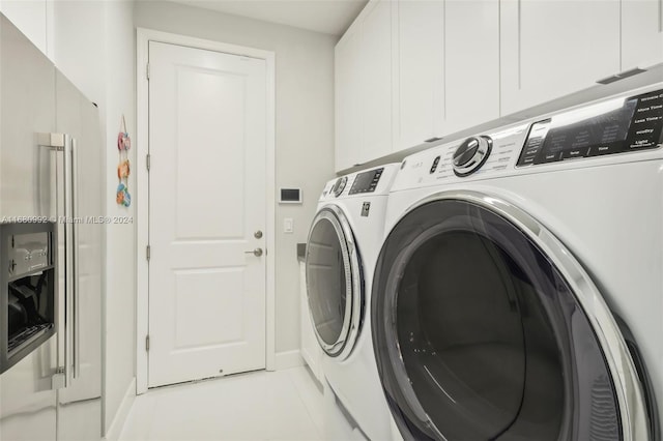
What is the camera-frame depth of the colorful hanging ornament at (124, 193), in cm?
170.8
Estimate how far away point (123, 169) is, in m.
1.733
